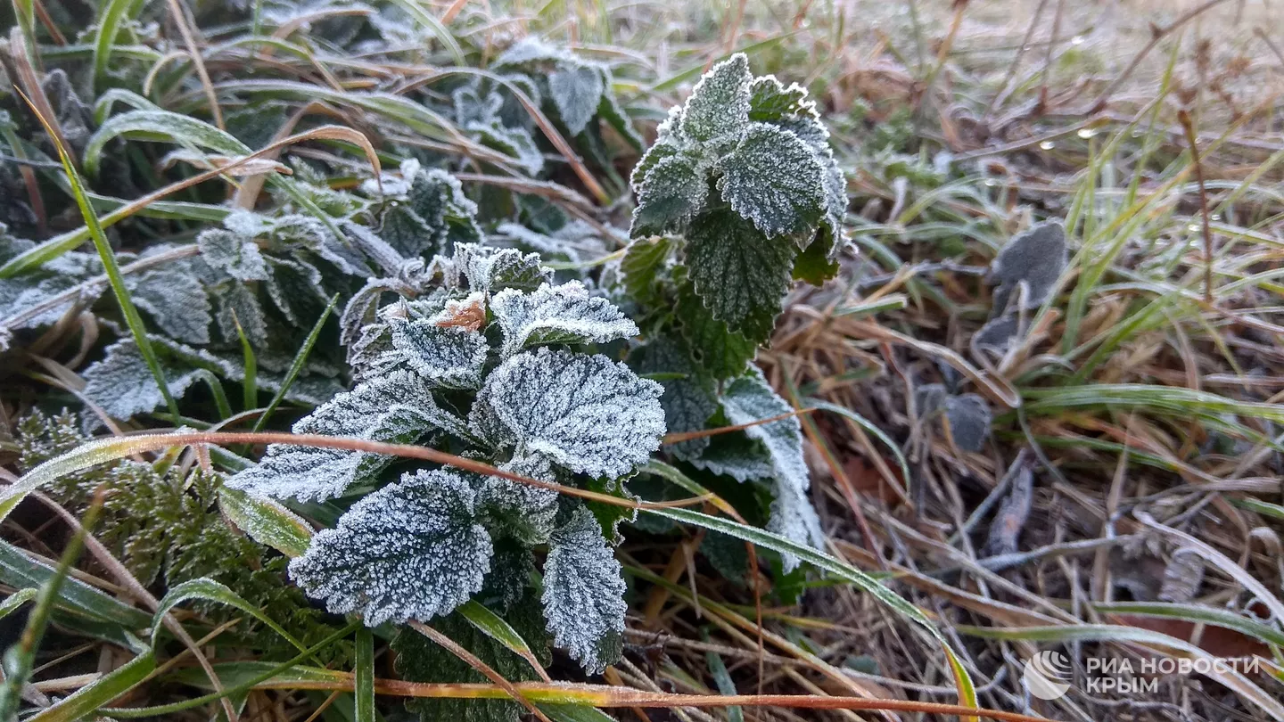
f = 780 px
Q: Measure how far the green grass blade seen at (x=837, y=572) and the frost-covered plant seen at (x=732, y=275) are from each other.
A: Roughly 2.8 in in a straight line.
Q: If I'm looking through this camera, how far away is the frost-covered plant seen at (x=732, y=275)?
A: 7.1 in.
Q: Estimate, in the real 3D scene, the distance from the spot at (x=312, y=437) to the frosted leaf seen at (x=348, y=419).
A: Roughly 0.3 in in a straight line.
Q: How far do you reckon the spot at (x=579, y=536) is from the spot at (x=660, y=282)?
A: Close to 3.2 in.
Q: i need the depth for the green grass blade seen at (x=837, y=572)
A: It's 6.7 in away.
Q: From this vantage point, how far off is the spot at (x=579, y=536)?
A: About 6.2 in.
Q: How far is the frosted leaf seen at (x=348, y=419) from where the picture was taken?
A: Estimated at 6.1 in.
